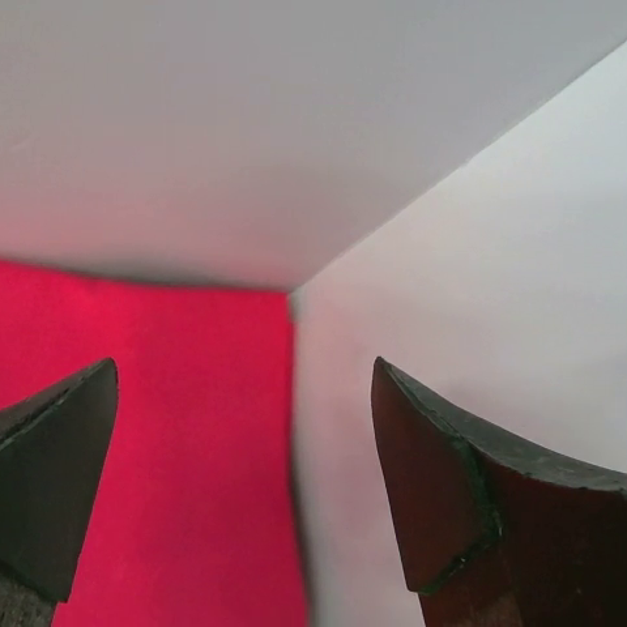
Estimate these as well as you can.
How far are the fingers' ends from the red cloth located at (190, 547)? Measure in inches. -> 7.0 inches
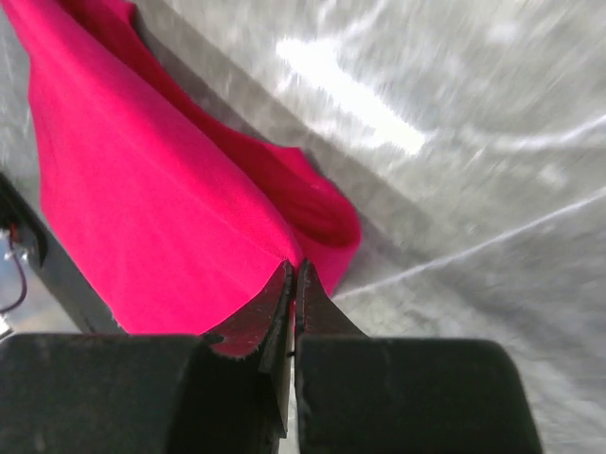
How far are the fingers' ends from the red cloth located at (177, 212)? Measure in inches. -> 4.4 inches
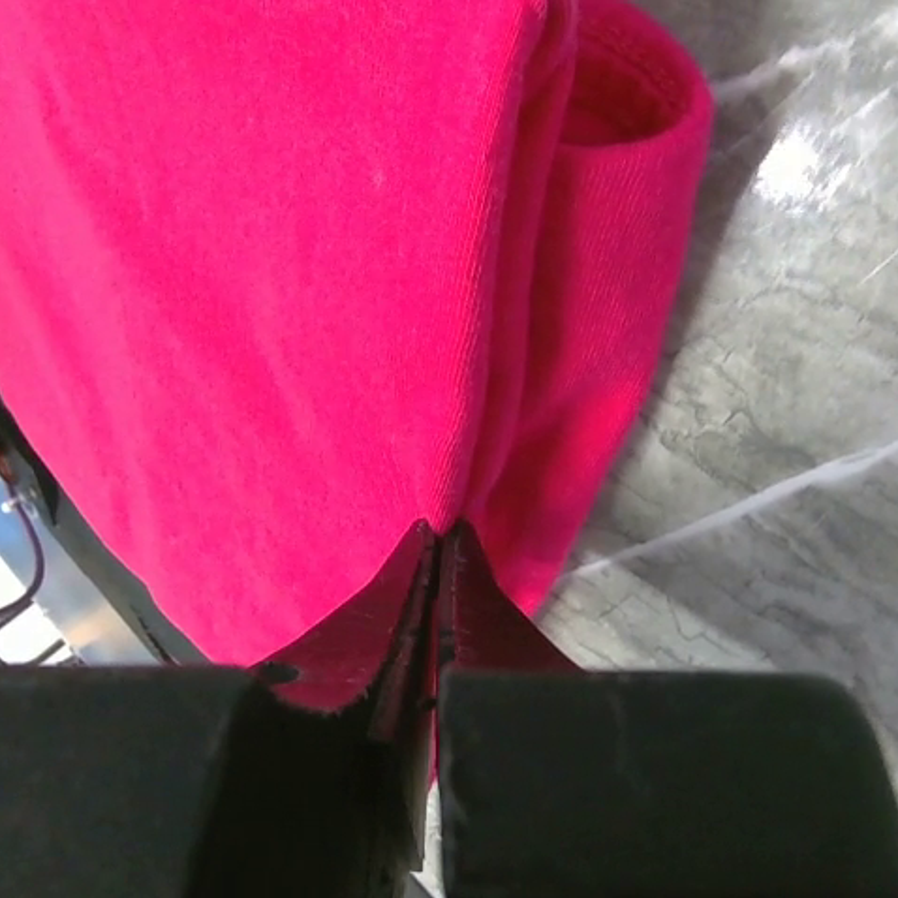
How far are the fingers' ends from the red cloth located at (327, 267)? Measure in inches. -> 2.3 inches
